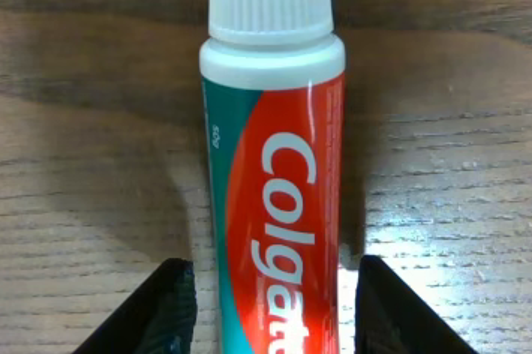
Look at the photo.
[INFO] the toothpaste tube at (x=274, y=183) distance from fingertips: 3 cm
